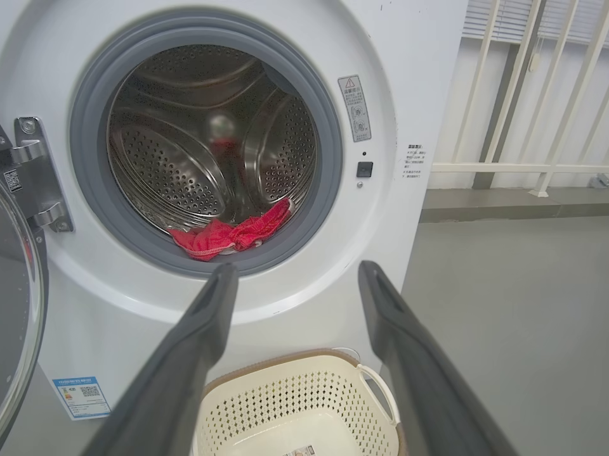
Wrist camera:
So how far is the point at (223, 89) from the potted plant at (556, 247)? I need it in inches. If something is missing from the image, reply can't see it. can't see it
Find the clothes and give the pixel. If something is missing from the image, reply can't see it. (230, 234)
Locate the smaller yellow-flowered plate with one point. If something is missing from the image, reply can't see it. can't see it
